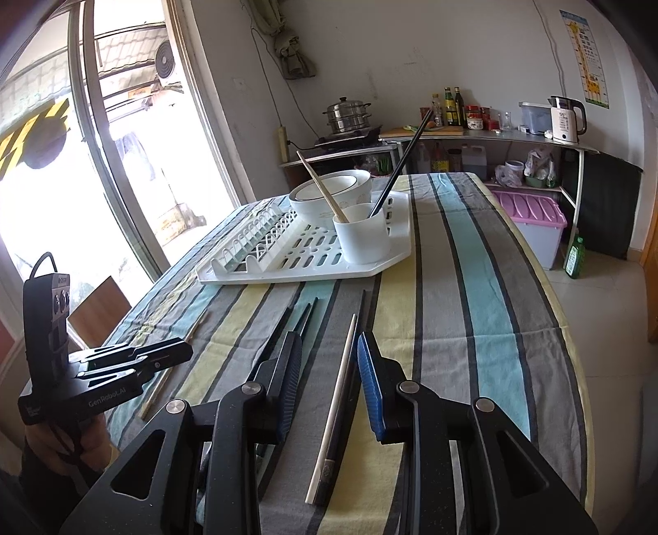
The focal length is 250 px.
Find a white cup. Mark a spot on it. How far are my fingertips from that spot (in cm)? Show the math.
Where the fingertips would meet: at (329, 346), depth ≈ 12.9 cm
White cup: at (364, 238), depth ≈ 30.9 cm
Ahead = object depth - fingertip depth = 30.9 - 12.9 = 18.0 cm
Right of the fingertips ≈ 4.5 cm
Down from the fingertips ≈ -8.3 cm
Straight-line distance = sqrt(ahead^2 + right^2 + down^2) = sqrt(18.0^2 + 4.5^2 + (-8.3)^2) = 20.3 cm
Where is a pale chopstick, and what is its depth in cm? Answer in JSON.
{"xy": [334, 207], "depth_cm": 33.9}
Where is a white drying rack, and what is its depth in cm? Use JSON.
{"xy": [272, 247], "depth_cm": 42.2}
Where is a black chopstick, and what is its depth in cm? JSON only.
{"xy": [389, 186], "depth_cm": 30.1}
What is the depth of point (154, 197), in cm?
242.6
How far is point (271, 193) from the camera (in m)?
1.455
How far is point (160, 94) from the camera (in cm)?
193.9
